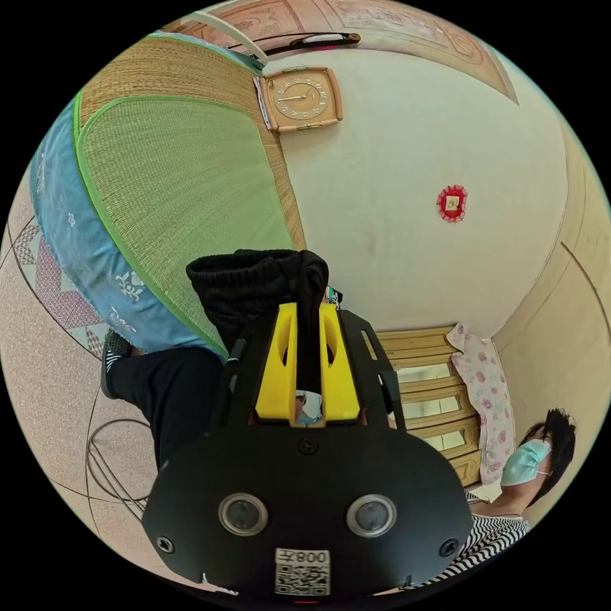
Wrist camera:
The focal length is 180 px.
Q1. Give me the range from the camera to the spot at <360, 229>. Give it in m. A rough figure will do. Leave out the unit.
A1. 1.4

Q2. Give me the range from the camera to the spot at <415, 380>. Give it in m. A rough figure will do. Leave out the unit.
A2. 2.1

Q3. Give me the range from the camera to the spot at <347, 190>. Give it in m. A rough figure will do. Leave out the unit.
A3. 1.2

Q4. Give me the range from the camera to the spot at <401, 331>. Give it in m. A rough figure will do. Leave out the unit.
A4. 2.4

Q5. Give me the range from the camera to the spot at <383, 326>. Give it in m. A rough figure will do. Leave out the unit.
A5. 2.3

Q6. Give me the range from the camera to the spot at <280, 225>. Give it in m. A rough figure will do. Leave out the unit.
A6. 1.0

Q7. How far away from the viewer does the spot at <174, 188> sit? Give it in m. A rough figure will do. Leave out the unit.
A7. 0.3

